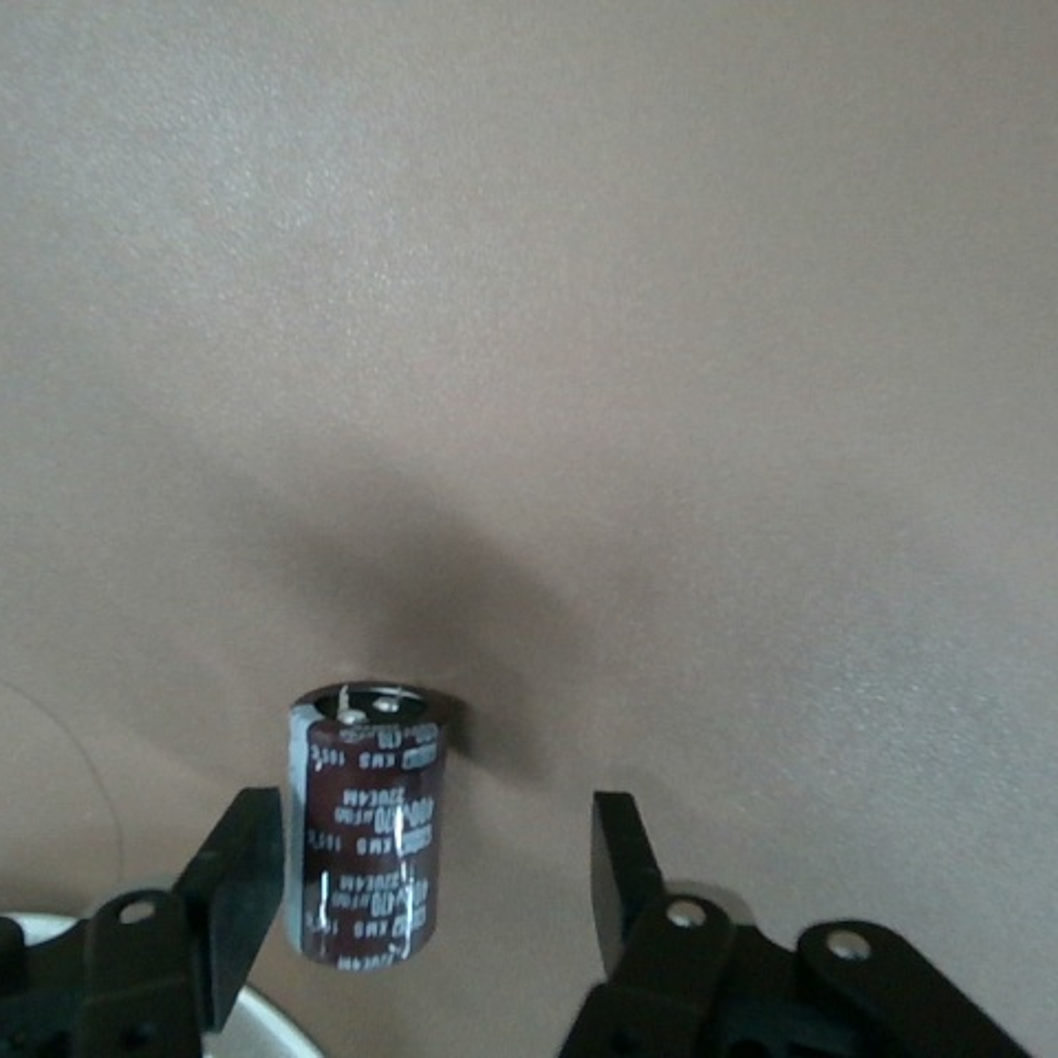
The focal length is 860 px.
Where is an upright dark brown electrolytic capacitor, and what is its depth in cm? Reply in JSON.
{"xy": [362, 827], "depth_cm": 15.0}
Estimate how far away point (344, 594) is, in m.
0.174
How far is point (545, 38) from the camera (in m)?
0.158
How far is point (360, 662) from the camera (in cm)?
17.6
